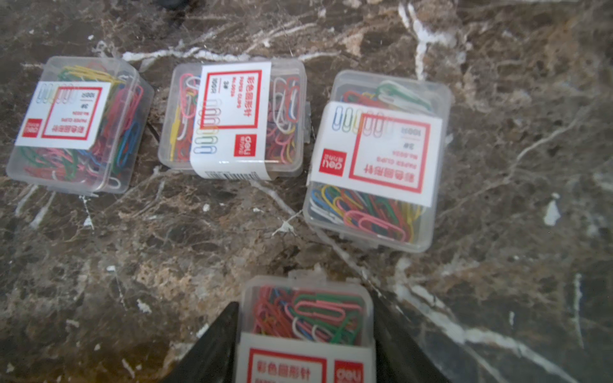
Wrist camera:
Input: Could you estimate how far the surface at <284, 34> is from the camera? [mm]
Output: Roughly 137 mm
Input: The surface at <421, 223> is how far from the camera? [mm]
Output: Roughly 85 mm
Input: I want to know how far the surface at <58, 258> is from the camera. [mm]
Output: Roughly 124 mm
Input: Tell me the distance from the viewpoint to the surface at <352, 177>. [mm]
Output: Roughly 89 mm
